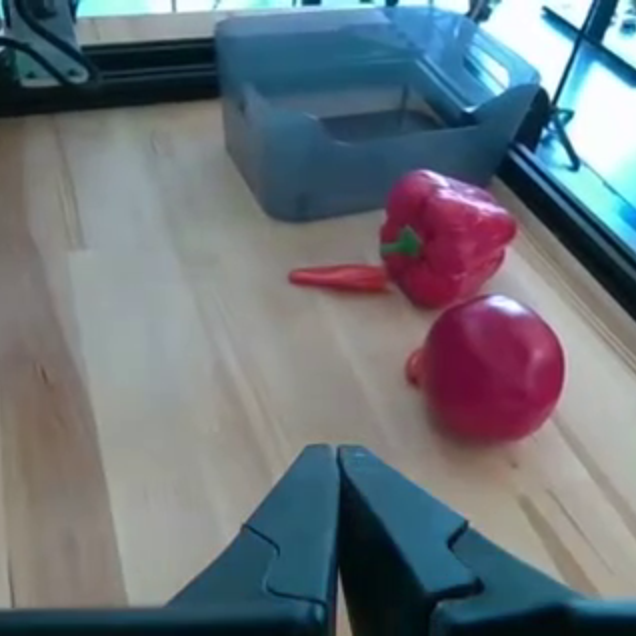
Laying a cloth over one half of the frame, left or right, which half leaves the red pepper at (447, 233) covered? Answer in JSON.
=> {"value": "right"}
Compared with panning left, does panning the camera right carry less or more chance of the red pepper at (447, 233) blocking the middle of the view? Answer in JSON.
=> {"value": "more"}
